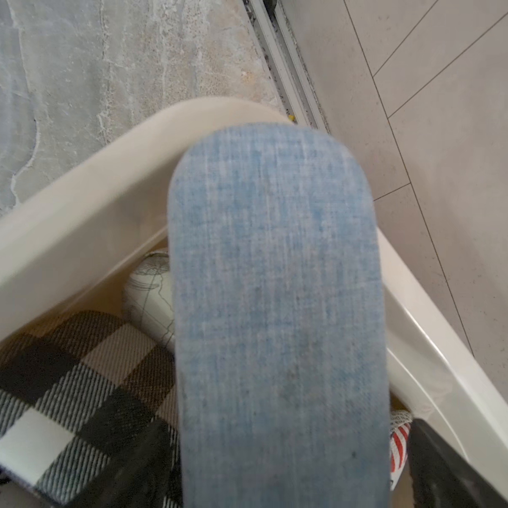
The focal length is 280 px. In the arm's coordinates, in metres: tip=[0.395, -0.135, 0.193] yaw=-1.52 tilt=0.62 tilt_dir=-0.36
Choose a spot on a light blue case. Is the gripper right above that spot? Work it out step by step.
Light blue case: at (276, 307)
Where the gripper would land: (234, 346)
Offset right in the picture ~ -0.011 m (measured in the arm's xy plane; from this camera angle, the point appears right of the landing spot)
Offset up in the picture ~ 0.040 m
Picture right, in the arm's axes = (cos(yaw), sin(yaw)) = (cos(-1.52), sin(-1.52)) = (0.051, -0.999)
Picture up, in the arm's axes = (-sin(yaw), cos(yaw)) = (0.999, 0.051)
Move = offset right * picture right + offset up * picture up = -0.011 * (0.051, -0.999) + 0.040 * (0.999, 0.051) = (0.039, 0.013) m
Goal = tip + move = (0.395, -0.135) + (0.039, 0.013) = (0.434, -0.122) m
Length of the move = sqrt(0.039**2 + 0.013**2) = 0.041 m
Lined up (within 0.02 m)? 0.041 >= 0.02, so no
